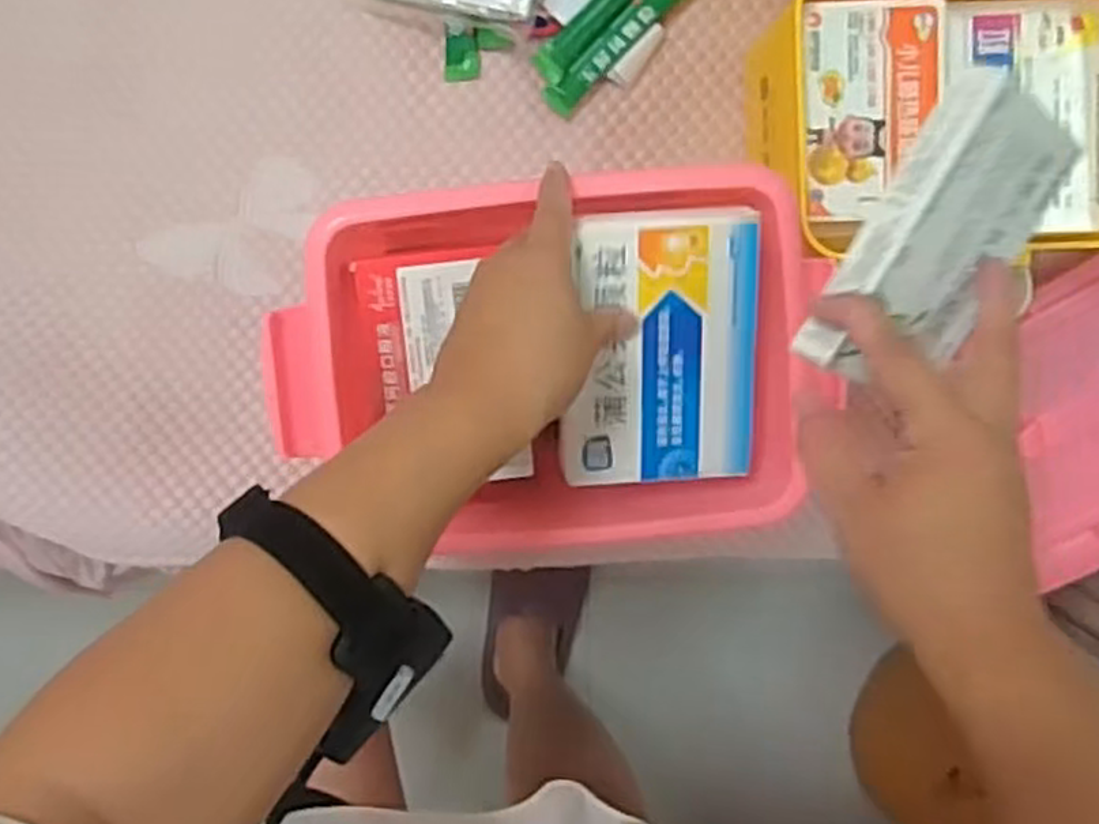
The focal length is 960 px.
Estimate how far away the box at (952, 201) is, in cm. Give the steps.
Edge pixels: (1008, 71), (823, 370)
Physical size ≈ 14.8 cm
Apparent size = √((1008 - 823)² + (370 - 71)²) = 352 px
Distance = focal length × physical size / apparent size = 960 × 14.8 / 352 = 40.4 cm
